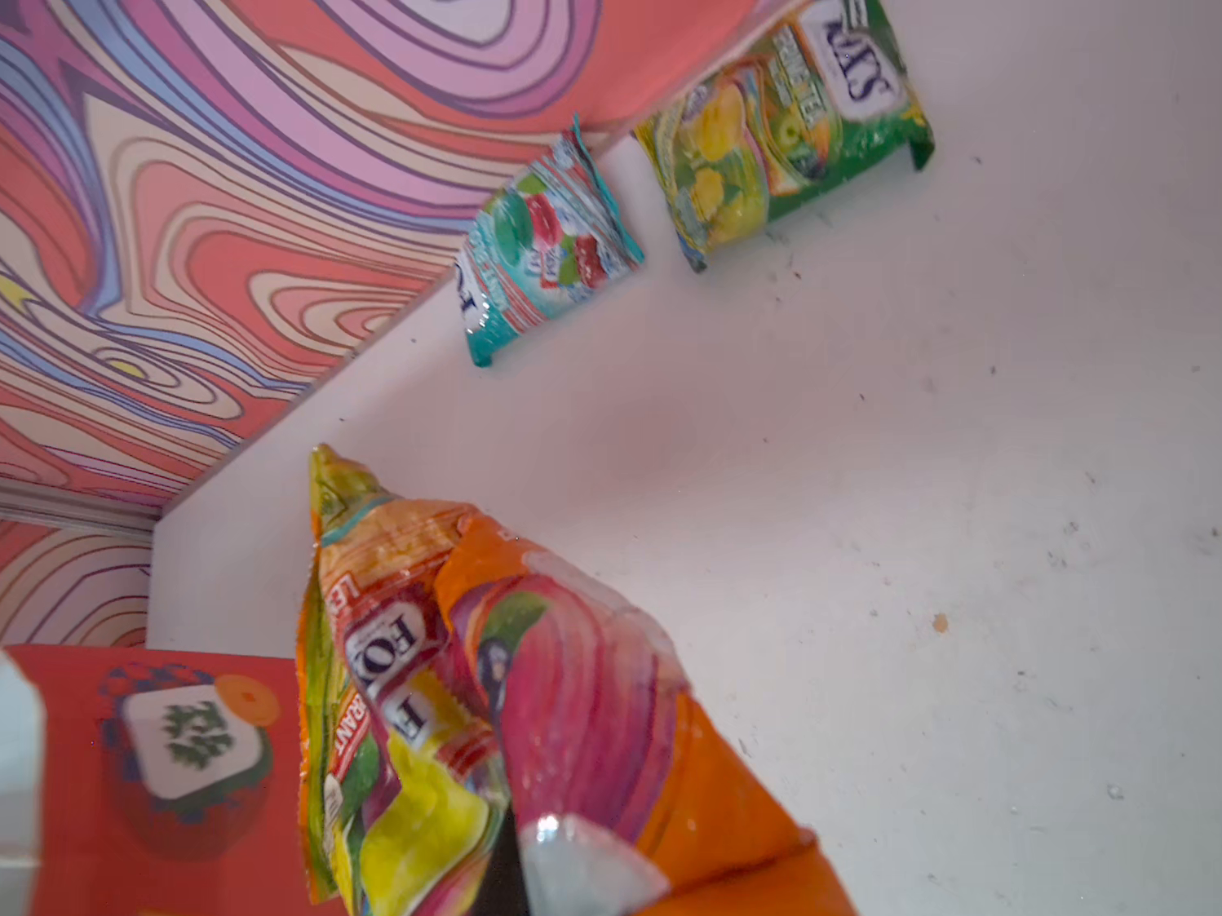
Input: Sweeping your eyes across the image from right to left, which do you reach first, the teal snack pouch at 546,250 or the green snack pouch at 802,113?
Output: the green snack pouch
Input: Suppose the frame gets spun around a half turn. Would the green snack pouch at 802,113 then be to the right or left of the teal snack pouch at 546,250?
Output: left
